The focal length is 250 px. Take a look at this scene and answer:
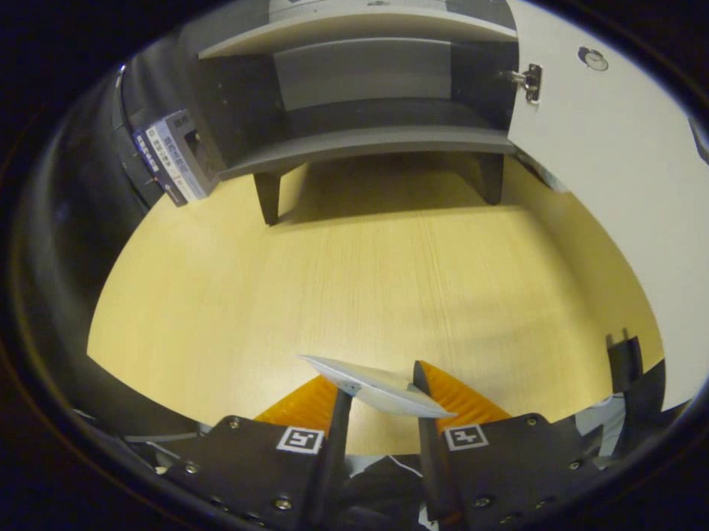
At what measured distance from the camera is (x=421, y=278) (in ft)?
0.840

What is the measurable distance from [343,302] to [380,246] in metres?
0.091

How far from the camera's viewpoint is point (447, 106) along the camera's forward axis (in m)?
0.325

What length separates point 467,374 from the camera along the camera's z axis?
185mm

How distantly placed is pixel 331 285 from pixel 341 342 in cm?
7.4

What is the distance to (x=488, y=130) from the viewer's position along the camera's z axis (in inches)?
9.49

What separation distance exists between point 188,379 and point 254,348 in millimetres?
116

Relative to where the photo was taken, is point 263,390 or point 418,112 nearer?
point 263,390

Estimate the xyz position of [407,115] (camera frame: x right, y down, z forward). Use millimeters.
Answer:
(70, -260, 299)

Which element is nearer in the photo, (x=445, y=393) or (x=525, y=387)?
(x=445, y=393)

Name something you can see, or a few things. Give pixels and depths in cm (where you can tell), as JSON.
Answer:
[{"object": "light wood-grain tabletop", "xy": [363, 278], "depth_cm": 26.9}, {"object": "printed label", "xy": [171, 154]}, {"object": "small grey cabinet", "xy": [363, 106], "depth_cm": 36.0}, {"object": "metal hinge", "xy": [530, 83]}]

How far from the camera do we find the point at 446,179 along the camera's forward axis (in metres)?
0.357

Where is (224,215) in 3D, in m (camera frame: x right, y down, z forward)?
(-0.238, -0.105, 0.400)

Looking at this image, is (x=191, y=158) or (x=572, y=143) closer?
(x=572, y=143)

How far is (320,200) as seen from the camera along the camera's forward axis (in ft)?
1.212

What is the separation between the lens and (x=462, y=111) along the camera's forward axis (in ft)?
0.992

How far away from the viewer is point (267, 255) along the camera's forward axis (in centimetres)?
31.6

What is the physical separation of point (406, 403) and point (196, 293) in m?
0.323
